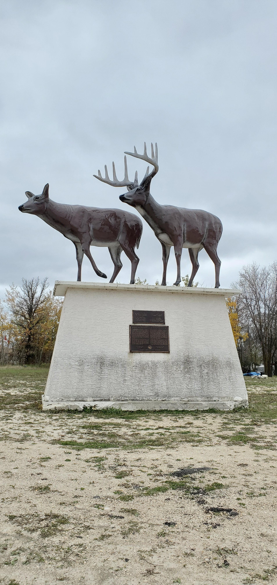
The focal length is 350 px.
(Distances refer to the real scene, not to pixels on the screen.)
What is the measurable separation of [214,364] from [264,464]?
481 centimetres

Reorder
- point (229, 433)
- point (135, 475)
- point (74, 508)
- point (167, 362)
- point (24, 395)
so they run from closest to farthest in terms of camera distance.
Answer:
point (74, 508), point (135, 475), point (229, 433), point (167, 362), point (24, 395)

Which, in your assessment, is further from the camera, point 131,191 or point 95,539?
point 131,191

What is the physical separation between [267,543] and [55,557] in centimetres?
139

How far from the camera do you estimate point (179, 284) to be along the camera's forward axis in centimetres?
943

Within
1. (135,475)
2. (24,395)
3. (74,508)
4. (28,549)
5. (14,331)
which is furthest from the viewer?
(14,331)

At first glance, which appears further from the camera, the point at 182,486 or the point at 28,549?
the point at 182,486

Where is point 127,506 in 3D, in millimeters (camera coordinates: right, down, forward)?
(-90, 1777, 2885)

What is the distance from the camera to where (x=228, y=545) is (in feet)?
7.58

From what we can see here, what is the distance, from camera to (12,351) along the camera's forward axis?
37469 mm

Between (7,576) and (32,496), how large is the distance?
111 centimetres

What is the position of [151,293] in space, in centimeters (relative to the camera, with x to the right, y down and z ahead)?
(33, 3, 885)

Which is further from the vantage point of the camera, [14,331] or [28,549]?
[14,331]

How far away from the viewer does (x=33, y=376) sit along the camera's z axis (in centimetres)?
1812

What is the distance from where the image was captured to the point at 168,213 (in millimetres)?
9430

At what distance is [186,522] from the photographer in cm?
263

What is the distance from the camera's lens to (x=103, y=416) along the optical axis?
720 centimetres

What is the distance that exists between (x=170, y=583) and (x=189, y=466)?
6.59 feet

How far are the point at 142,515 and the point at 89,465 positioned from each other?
134 cm

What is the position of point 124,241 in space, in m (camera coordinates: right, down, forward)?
(-0.39, -1.41, 9.57)

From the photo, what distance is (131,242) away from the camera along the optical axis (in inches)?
381

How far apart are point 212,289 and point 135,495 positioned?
6.50 meters

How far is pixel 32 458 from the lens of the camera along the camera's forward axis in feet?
13.6
